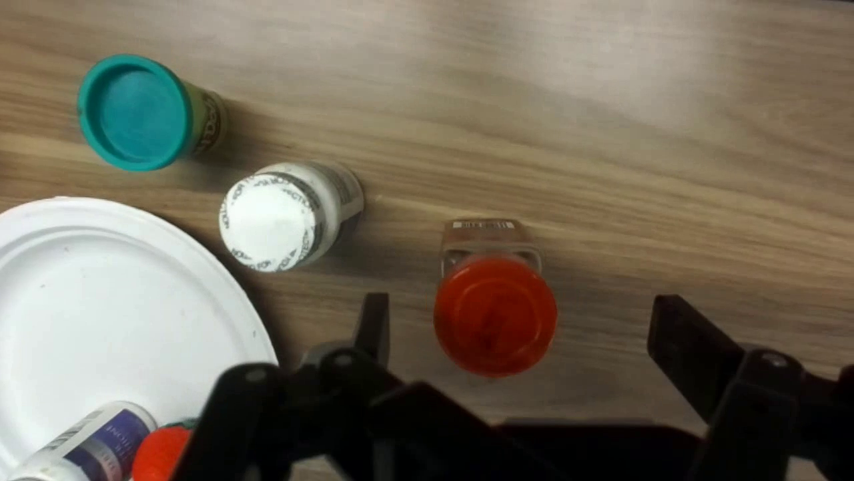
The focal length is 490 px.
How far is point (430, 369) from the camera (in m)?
0.291
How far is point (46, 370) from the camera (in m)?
0.307
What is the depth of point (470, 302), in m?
0.169
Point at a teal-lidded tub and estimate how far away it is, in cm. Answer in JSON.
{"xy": [137, 113], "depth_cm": 22.3}
